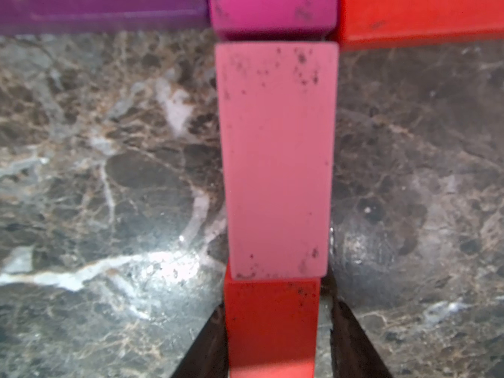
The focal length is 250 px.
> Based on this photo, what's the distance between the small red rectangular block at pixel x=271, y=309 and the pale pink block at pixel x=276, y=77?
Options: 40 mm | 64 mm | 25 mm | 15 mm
64 mm
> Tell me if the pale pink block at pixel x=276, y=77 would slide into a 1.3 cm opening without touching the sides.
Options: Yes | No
No
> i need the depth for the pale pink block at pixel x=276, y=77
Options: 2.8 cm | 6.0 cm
6.0 cm
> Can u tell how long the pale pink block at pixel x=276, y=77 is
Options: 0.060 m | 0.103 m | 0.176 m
0.060 m
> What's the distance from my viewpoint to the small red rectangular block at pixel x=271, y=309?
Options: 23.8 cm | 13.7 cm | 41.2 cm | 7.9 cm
7.9 cm
